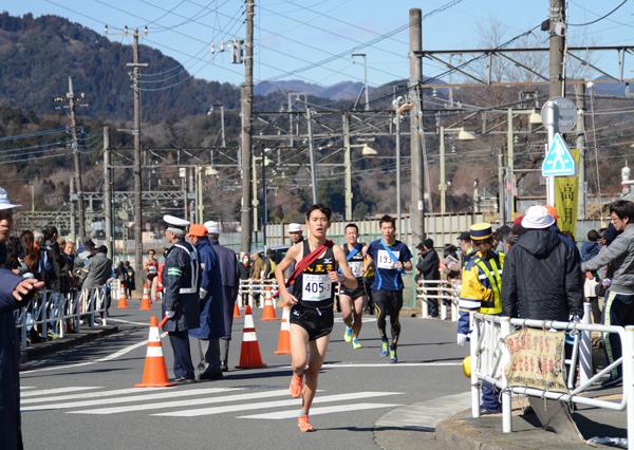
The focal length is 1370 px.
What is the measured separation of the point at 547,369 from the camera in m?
9.47

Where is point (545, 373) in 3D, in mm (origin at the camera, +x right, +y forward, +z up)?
(1588, 9500, -1031)

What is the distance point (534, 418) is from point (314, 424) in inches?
85.3

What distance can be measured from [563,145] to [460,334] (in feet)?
18.4

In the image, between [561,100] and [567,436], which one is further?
[561,100]

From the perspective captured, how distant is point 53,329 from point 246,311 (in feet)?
24.9

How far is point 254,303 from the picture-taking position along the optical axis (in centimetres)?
4497

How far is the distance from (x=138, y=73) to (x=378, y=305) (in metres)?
42.3

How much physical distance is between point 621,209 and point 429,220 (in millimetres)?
36682

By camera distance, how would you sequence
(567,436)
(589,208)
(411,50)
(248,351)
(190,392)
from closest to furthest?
(567,436) → (190,392) → (248,351) → (411,50) → (589,208)

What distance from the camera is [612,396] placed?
9.43 m

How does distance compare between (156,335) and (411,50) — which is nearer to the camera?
(156,335)

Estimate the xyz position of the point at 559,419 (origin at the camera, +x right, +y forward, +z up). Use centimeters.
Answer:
(170, 959, -137)

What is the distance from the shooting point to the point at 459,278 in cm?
2962

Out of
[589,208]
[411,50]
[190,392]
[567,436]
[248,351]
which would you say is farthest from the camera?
[589,208]

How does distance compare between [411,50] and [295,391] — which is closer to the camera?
[295,391]

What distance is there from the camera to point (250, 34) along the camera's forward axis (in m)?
45.1

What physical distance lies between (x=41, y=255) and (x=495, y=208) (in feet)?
144

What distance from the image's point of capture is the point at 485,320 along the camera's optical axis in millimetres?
10898

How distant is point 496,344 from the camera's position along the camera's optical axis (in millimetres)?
10578

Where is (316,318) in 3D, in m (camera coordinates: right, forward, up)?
(0.00, 11.76, -0.80)

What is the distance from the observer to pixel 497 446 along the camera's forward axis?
9375 millimetres

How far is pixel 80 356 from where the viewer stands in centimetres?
2134
